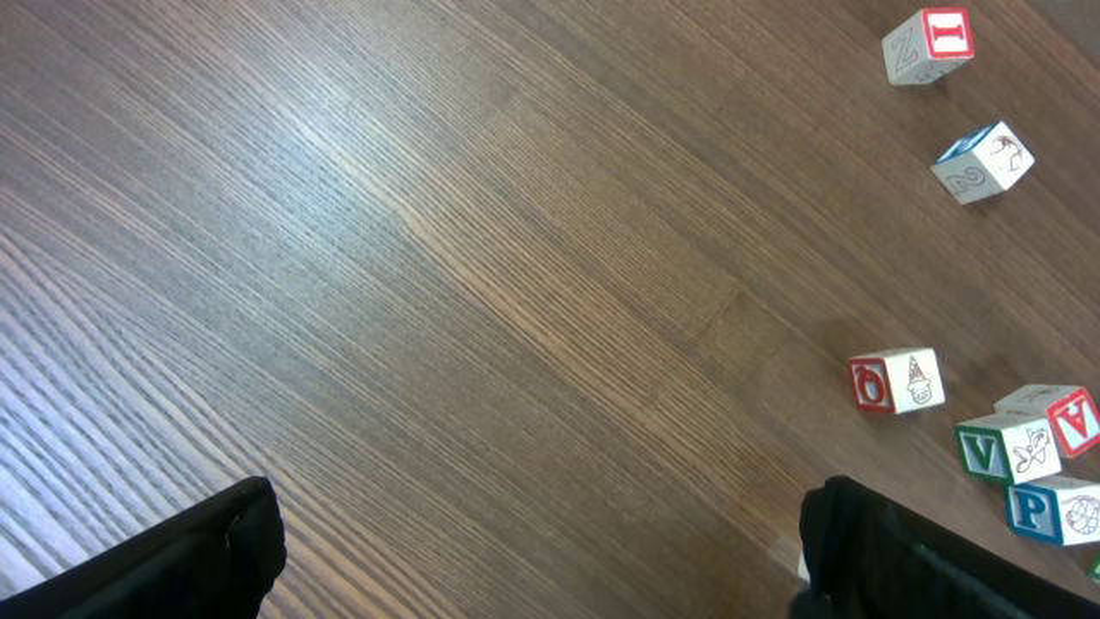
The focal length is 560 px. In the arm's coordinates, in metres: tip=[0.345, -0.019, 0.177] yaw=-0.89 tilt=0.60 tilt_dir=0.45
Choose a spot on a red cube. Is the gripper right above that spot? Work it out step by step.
Red cube: at (896, 380)
Where the gripper would land: (489, 424)
Error right in the image ≈ 0.205 m
Error up in the image ≈ 0.024 m
Image right, in the arm's axes = (cos(yaw), sin(yaw)) = (cos(-0.89), sin(-0.89)) = (0.629, -0.777)
Image up, in the arm's axes = (-sin(yaw), cos(yaw)) = (0.777, 0.629)
Move = error right × image right + error up × image up = 0.205 × (0.629, -0.777) + 0.024 × (0.777, 0.629) = (0.148, -0.144) m
New position = tip + move = (0.345, -0.019) + (0.148, -0.144) = (0.493, -0.163) m
Distance to move = √(0.148² + (-0.144)²) = 0.206 m
Lined up (within 0.02 m)? 0.206 ≥ 0.02, so no
